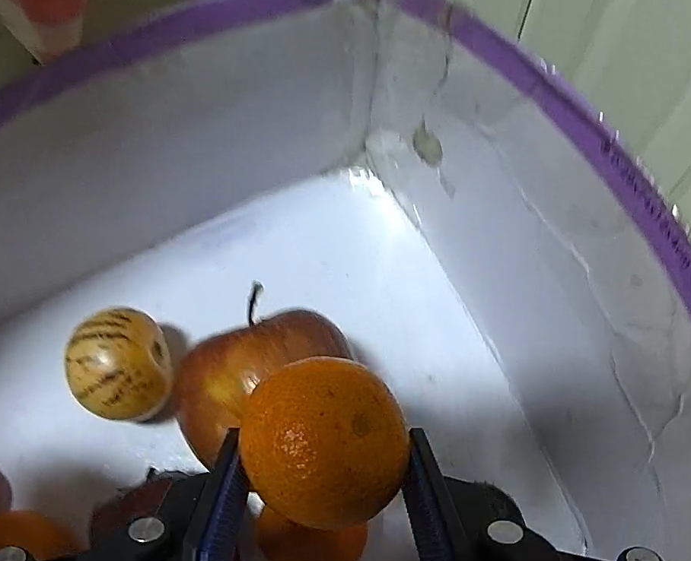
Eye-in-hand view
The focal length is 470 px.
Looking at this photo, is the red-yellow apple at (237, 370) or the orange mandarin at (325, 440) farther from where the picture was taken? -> I think the red-yellow apple.
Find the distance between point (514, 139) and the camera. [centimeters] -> I'd say 14.2 centimeters.
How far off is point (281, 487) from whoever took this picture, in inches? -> Depth: 3.6 inches.
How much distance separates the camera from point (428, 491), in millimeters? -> The depth is 93 millimeters.
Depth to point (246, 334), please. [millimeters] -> Somewhere near 141 millimeters.
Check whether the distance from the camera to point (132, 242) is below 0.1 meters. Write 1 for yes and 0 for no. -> 0
